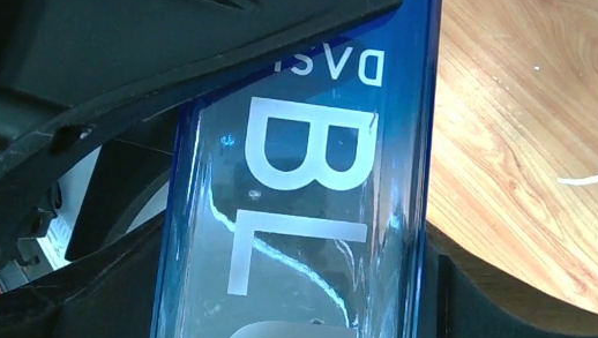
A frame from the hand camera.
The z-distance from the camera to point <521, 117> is 30.9 centimeters.
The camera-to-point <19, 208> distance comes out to 9.8 centimeters.
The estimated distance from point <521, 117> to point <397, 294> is 24.0 centimeters.
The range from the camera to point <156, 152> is 17.2 centimeters.
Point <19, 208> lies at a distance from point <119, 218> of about 7.5 centimeters.
